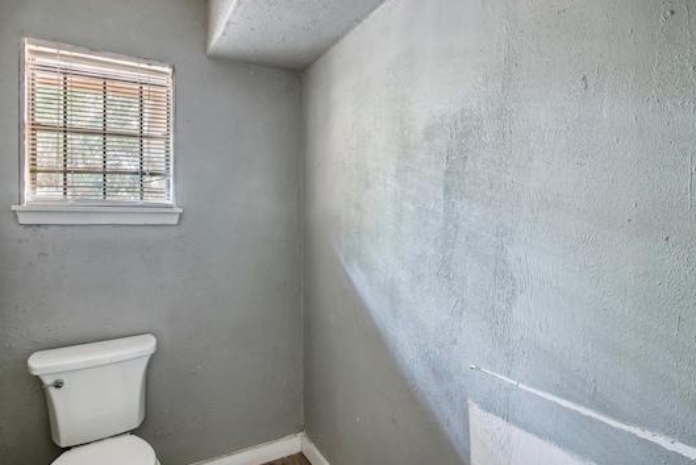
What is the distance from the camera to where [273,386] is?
210cm

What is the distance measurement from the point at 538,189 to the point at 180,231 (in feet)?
5.25

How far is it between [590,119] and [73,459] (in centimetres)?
195

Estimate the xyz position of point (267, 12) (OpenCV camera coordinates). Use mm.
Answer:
(-313, -859, 1476)

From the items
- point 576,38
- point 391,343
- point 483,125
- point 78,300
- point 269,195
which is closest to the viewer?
point 576,38

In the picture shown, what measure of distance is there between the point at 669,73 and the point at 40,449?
242 centimetres

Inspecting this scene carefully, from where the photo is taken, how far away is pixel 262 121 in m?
2.02

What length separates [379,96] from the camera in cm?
145

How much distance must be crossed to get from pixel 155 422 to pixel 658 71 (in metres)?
2.23

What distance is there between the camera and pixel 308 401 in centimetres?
212

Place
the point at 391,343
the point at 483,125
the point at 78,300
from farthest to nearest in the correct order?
the point at 78,300 → the point at 391,343 → the point at 483,125

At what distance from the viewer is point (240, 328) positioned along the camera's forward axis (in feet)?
6.60

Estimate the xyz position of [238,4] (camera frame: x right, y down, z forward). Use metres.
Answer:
(-0.41, -0.86, 1.43)

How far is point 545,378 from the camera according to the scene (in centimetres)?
87

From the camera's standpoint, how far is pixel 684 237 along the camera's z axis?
64 centimetres

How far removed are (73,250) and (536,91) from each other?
1.86 metres

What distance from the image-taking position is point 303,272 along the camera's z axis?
2133mm

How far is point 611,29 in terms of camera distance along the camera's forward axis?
2.43ft

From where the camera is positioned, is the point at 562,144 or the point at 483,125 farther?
the point at 483,125

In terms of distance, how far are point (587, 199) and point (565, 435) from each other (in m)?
0.52

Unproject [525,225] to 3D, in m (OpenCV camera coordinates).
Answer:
(0.43, -0.02, 0.91)

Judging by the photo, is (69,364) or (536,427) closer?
(536,427)

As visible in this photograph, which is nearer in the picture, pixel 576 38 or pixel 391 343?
pixel 576 38
